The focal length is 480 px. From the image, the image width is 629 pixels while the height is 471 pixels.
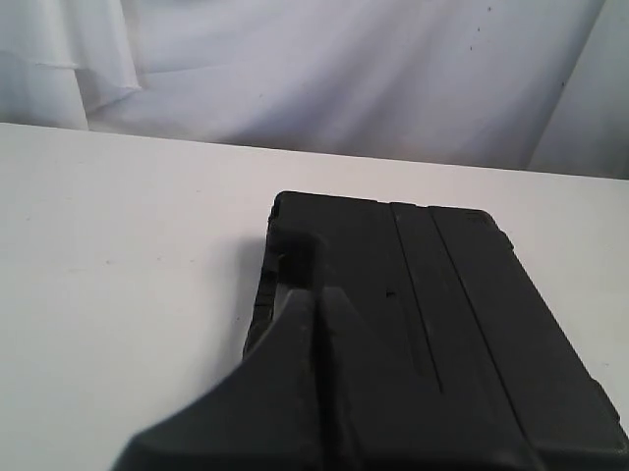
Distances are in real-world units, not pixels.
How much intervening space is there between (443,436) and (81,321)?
1.226ft

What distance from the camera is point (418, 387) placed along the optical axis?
7.4 centimetres

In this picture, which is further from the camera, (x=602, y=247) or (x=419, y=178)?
(x=419, y=178)

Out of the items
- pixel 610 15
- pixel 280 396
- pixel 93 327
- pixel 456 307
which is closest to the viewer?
pixel 280 396

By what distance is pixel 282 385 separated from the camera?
0.239 feet

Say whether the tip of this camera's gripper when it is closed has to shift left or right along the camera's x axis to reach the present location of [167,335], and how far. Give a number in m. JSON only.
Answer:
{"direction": "left", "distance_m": 0.112}

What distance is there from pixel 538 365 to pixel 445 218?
0.18 metres

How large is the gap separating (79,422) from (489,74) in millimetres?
784

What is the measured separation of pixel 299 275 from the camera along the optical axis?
41.5 cm

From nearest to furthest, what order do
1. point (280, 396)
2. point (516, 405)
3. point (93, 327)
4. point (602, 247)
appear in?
point (280, 396), point (516, 405), point (93, 327), point (602, 247)

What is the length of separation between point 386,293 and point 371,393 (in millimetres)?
279

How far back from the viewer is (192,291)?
16.24 inches

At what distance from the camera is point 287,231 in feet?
1.33

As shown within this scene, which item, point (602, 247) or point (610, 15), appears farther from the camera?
point (610, 15)

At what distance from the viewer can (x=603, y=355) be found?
15.53 inches

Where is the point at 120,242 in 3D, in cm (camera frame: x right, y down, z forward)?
(-18.3, 2.8, 46.3)

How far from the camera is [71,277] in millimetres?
415

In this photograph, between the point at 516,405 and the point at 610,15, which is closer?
the point at 516,405

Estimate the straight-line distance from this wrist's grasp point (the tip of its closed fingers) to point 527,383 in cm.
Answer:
21.9

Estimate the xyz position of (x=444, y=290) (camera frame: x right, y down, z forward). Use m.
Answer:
(0.097, 0.057, 0.356)

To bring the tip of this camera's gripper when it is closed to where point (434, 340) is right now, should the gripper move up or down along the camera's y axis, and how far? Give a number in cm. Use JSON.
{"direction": "down", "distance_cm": 5.0}

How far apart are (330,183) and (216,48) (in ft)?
1.05

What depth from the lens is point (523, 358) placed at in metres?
0.30

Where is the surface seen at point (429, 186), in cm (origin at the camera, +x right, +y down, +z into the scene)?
(15.3, -3.5, 63.1)

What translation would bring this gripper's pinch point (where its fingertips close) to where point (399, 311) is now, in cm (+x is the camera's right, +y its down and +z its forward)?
(5.7, 3.5, 21.0)

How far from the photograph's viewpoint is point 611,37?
756 millimetres

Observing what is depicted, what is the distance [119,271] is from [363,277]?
0.715ft
